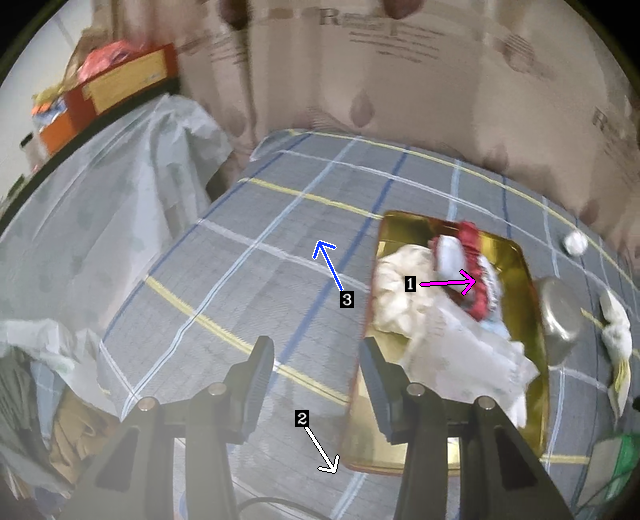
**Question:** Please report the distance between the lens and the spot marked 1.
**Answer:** about 16.5 cm

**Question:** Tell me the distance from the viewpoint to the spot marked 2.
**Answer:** about 14.5 cm

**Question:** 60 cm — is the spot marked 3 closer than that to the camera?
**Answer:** yes

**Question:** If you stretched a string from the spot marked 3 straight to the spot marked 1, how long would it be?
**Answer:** about 17.1 cm

